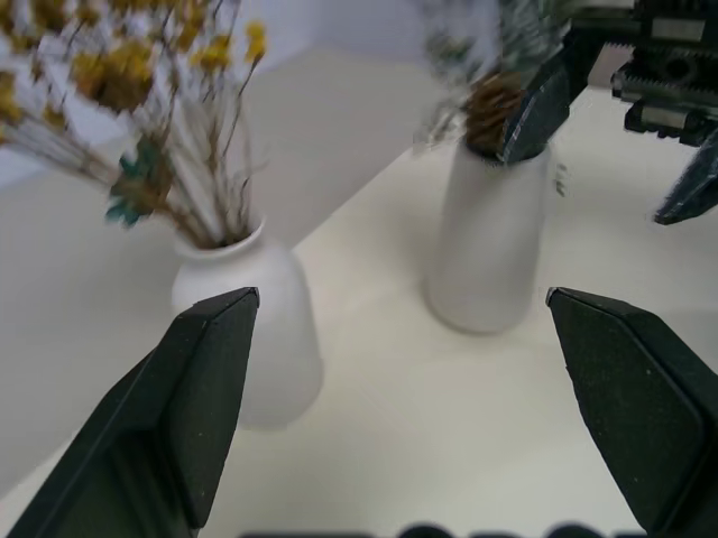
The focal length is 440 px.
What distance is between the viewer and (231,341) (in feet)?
0.274

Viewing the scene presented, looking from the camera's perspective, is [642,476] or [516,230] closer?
[642,476]

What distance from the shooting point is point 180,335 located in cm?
7.1

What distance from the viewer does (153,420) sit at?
5.8 centimetres

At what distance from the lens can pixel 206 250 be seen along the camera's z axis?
0.732 feet

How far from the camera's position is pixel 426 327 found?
0.347 m

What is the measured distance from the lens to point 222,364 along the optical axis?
0.078 metres

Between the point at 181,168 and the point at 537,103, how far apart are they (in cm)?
16.2

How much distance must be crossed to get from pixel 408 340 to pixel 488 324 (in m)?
0.060

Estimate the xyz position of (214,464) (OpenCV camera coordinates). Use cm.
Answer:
(-2.4, 3.2, 7.2)

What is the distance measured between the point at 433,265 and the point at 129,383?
0.882ft

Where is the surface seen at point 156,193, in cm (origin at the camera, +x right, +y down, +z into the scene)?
(-9.4, -3.6, 20.2)

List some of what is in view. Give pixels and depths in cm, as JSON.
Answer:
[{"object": "conical white vase", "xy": [487, 241], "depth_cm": 27.9}]

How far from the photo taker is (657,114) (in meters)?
0.183

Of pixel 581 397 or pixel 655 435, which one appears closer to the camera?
pixel 655 435

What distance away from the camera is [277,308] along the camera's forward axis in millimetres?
243

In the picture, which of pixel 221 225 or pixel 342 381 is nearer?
pixel 221 225

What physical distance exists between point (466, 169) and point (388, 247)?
0.169m
